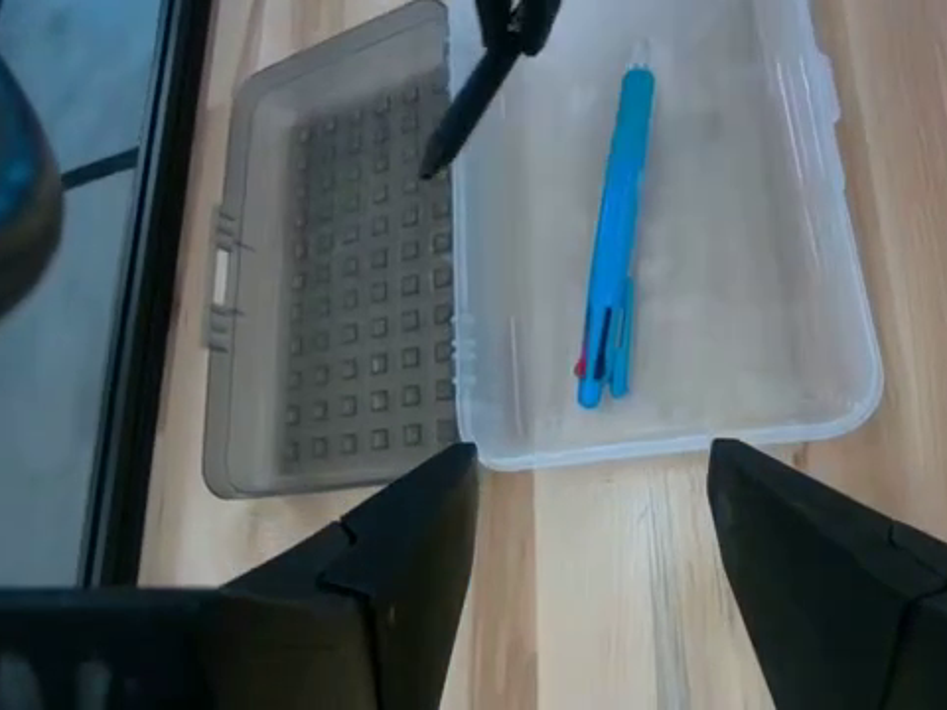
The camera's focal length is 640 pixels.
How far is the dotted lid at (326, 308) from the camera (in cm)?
31.4
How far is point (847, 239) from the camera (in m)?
0.185
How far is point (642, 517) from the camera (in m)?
0.228
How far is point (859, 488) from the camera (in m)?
0.201
